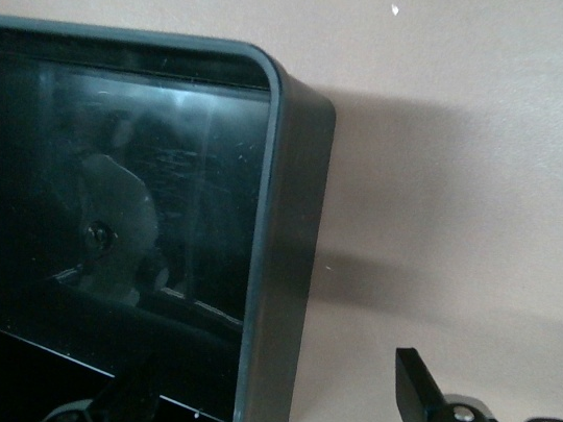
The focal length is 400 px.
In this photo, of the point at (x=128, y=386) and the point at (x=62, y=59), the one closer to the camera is the point at (x=128, y=386).
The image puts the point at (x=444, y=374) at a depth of 0.215 m.
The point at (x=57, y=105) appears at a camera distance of 0.275 m.
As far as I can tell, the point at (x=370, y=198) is 0.211 m from the camera.
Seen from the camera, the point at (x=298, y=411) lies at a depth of 0.256 m.
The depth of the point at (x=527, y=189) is 0.181 m.
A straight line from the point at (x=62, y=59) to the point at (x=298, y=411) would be 0.264 m long.
